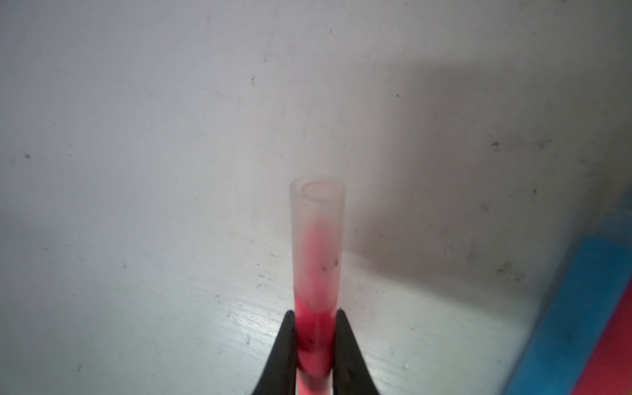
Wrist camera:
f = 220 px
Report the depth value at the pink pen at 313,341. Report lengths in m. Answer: 0.072 m.
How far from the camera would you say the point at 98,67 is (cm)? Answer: 17.9 cm.
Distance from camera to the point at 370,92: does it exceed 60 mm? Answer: Yes.
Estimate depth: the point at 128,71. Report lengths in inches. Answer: 6.7 in.
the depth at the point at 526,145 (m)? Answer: 0.102 m.
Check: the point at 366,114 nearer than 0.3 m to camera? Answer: Yes.
